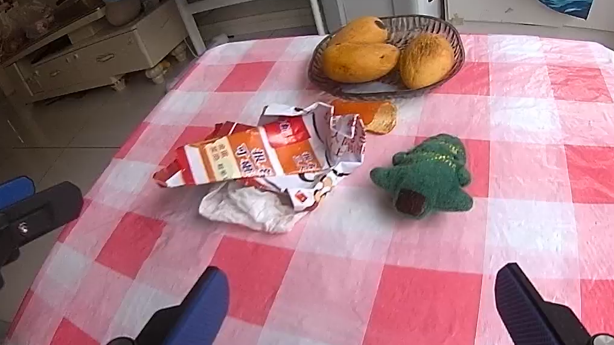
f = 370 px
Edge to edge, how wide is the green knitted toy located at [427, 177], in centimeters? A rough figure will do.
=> about 5 centimeters
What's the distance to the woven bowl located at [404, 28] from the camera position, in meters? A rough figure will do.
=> about 0.38 meters
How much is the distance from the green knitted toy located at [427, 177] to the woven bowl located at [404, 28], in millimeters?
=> about 228 millimeters
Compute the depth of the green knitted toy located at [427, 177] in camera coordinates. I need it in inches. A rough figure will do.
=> about 8 inches
